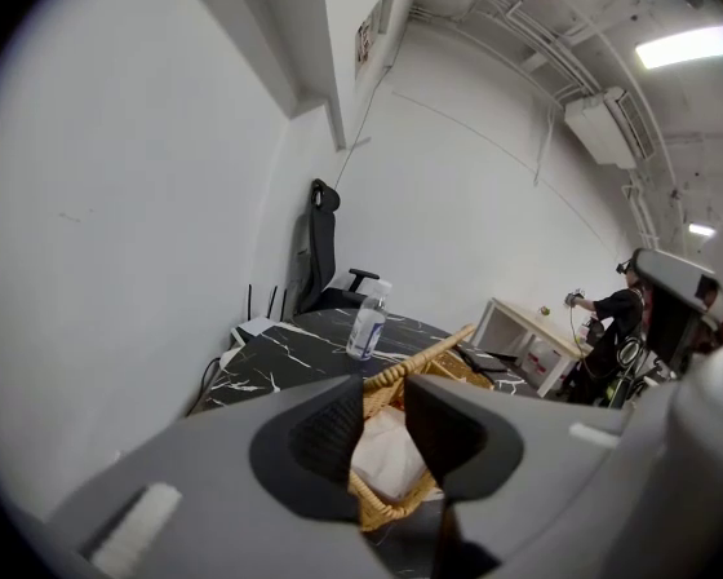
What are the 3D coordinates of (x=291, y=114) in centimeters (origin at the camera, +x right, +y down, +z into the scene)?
(-30.0, -70.7, 59.9)

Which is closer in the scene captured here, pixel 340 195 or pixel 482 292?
pixel 340 195

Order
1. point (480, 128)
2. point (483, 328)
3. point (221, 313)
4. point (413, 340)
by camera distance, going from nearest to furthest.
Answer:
point (413, 340) < point (221, 313) < point (480, 128) < point (483, 328)

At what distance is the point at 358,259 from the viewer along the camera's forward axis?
1556 mm

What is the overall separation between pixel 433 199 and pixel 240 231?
137.1cm

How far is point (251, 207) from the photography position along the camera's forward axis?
65.8 cm

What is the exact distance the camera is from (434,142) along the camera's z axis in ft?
4.07

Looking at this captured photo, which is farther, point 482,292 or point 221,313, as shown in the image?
point 482,292

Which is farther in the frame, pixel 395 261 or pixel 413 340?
pixel 395 261

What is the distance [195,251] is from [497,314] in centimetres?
229.6

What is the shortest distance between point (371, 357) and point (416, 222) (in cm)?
131.7

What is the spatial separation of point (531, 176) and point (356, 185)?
1703 mm

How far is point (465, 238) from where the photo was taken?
4.962 ft

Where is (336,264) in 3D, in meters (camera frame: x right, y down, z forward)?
(-0.207, -0.205, 1.567)

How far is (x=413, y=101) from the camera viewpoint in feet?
3.65

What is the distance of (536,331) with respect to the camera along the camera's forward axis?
1.12 metres

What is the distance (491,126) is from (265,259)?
81.02 inches

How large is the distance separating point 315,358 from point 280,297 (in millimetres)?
703

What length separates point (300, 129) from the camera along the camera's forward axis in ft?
2.10

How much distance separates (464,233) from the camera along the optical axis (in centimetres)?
149.6

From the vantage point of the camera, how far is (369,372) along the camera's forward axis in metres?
0.38

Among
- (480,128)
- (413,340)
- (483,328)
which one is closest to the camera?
(413,340)

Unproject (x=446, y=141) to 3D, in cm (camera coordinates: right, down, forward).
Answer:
(67.0, -119.7, 123.3)
